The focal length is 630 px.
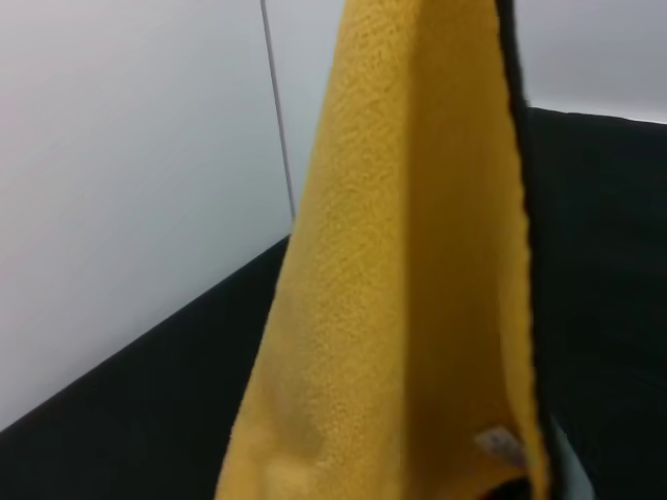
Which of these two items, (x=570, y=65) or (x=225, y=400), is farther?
(x=570, y=65)

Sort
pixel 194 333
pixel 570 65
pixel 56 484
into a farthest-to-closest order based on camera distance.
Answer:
pixel 570 65, pixel 194 333, pixel 56 484

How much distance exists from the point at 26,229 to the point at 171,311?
13.5 centimetres

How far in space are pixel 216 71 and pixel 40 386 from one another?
0.249 m

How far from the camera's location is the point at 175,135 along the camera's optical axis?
450mm

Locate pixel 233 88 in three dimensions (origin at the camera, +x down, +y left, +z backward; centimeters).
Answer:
(-12.4, 7.0, -47.9)

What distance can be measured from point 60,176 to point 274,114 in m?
0.185

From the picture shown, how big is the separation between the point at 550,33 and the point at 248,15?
1.413 feet

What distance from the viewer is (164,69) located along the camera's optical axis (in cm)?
42.8

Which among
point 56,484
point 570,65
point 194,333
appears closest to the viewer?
point 56,484

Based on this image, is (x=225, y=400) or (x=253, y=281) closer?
(x=225, y=400)

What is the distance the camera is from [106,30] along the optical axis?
390 millimetres

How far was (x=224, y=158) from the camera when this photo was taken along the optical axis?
19.36 inches

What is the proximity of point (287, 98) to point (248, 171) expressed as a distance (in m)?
0.069

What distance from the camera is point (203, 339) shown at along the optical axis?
470mm

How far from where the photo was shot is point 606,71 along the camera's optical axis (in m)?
0.741

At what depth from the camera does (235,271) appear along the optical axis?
53.5 cm

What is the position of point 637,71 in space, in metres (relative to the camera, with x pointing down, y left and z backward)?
(-0.206, -0.351, -0.725)

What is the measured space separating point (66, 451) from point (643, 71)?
693 mm

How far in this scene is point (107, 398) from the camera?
1.392 feet

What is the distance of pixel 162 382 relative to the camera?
1.419 ft

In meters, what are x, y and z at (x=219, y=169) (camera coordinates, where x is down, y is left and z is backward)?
(-0.065, 0.083, -0.490)

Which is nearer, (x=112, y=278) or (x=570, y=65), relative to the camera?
(x=112, y=278)
